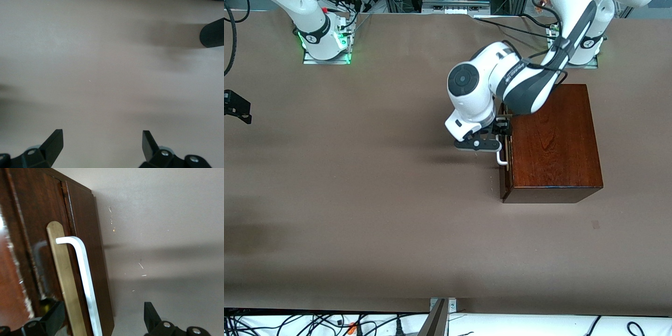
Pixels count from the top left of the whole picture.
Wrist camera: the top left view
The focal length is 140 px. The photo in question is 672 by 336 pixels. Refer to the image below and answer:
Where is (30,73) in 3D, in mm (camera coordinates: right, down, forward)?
(-339, -43, 554)

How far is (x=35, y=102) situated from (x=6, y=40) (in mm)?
270

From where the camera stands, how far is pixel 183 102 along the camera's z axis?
58.3cm

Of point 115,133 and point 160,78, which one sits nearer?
point 160,78

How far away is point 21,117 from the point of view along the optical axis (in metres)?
0.58

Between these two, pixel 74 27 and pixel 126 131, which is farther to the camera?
pixel 126 131

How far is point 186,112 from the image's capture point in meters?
0.59

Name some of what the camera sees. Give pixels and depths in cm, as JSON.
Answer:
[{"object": "black ribbed cylinder", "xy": [213, 33], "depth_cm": 45.2}]

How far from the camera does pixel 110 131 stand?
601 mm

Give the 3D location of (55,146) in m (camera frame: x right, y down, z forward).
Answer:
(-0.056, 0.060, 0.131)

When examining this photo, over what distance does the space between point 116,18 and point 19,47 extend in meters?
0.40

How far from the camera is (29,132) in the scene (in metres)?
0.60

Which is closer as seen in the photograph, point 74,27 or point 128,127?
point 74,27

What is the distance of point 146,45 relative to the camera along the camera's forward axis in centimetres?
54.3

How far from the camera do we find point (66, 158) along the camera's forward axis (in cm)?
61.9

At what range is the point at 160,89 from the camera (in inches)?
22.55

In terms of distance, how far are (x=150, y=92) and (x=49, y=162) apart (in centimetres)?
50.6
